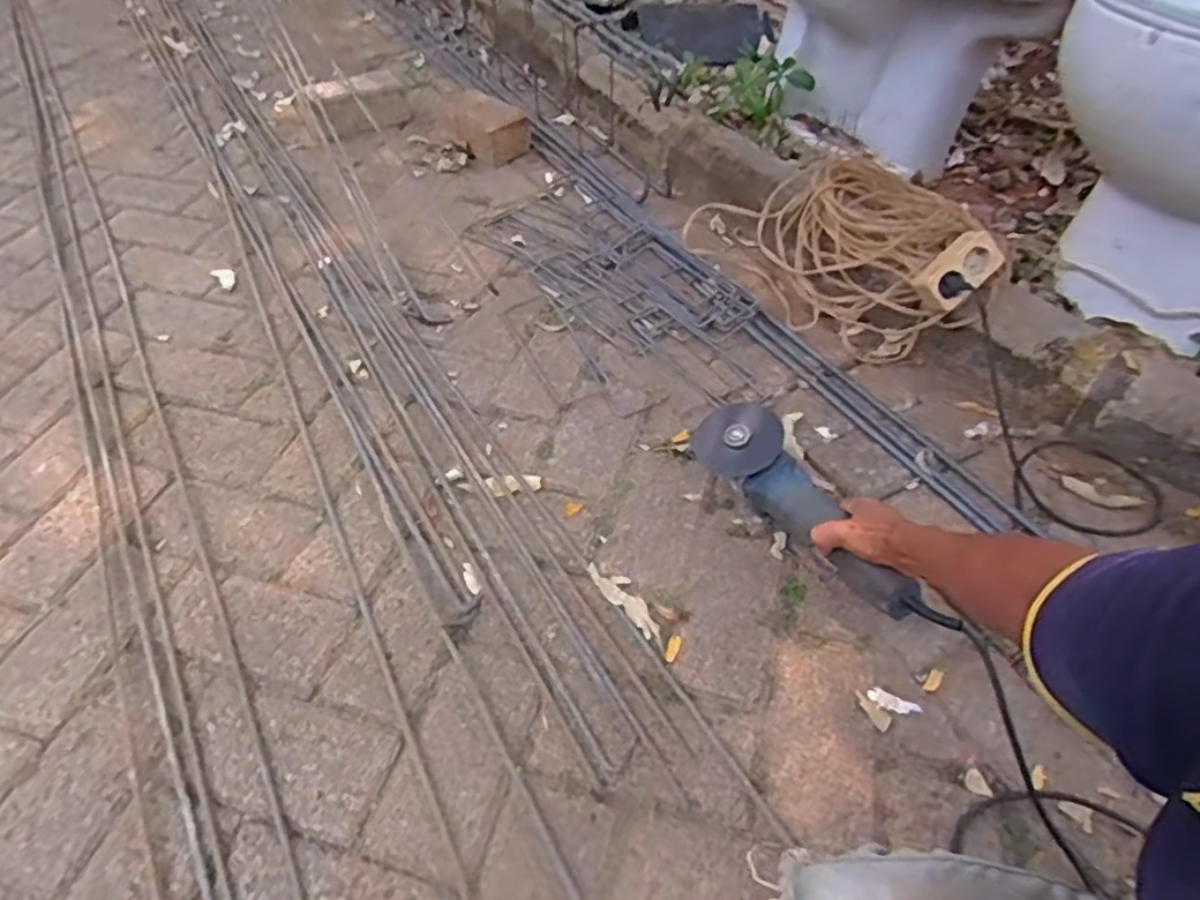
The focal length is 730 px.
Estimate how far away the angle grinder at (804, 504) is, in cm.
78.7
